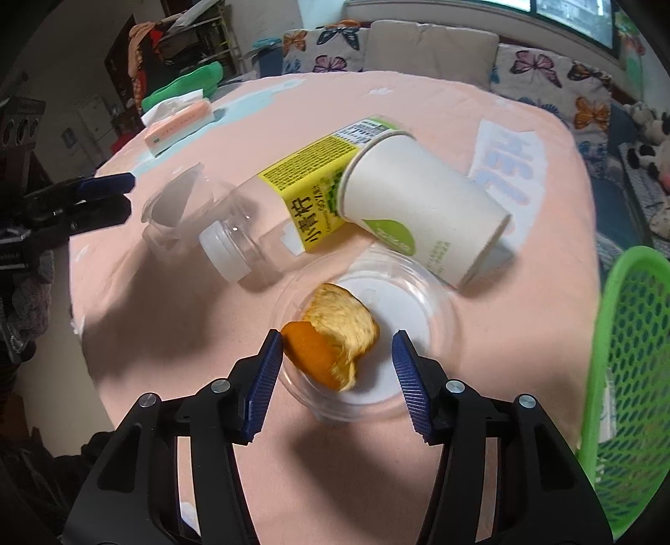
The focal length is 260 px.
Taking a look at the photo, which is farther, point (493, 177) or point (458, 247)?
point (493, 177)

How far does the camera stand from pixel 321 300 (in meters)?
0.126

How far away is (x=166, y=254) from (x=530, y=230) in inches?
12.34

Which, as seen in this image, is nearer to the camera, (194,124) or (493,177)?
(493,177)

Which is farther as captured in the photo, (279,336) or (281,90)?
(281,90)

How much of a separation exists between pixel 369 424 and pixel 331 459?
27 millimetres

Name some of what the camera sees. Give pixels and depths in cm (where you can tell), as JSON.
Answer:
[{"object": "green mesh basket", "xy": [628, 377]}, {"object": "clear plastic bottle", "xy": [268, 218]}, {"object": "white paper cup", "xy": [423, 206], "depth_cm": 11.9}, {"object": "shallow clear plastic dish", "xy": [423, 336]}]

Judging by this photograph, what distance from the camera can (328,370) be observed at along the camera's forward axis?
106 mm

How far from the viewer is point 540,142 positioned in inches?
9.03

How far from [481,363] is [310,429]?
0.096 metres

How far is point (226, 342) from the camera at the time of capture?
14.7 centimetres

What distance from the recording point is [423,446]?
0.099 metres

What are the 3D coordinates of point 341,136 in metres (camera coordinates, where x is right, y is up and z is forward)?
(0.003, 0.092, 0.161)

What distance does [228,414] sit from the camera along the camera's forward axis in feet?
0.218

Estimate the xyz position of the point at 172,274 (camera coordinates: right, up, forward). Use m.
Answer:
(-0.140, -0.004, 0.187)

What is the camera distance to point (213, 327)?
15.4cm

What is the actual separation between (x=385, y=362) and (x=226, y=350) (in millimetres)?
95

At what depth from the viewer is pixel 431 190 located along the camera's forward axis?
11.8 centimetres
